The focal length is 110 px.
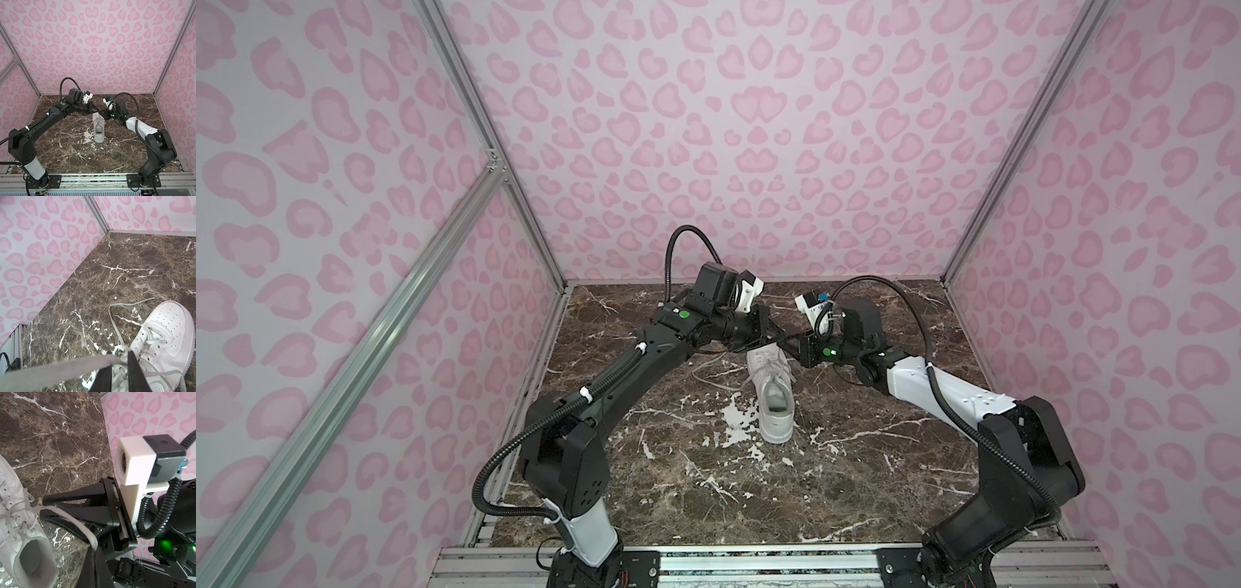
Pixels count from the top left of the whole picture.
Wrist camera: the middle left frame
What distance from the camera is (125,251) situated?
46.6 cm

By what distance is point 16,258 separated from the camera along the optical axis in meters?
0.601

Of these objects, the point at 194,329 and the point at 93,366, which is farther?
the point at 194,329

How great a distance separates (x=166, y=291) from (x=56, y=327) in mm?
434

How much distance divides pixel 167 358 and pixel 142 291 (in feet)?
0.615

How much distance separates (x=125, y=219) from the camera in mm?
532

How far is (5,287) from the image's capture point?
62.6 cm

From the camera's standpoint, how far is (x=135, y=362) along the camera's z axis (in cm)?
7.3

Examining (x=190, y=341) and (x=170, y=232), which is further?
(x=170, y=232)

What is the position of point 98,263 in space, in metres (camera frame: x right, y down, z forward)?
(0.009, -0.136, 0.540)

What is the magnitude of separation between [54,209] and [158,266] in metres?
0.565

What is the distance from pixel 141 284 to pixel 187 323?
6.95 inches

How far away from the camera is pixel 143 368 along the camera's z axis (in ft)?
0.497

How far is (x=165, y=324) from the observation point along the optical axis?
0.577 ft

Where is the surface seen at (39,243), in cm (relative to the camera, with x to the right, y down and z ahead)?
(-28.1, -23.3, 61.5)

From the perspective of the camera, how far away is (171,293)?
25.3 cm

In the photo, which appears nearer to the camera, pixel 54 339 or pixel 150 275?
pixel 150 275
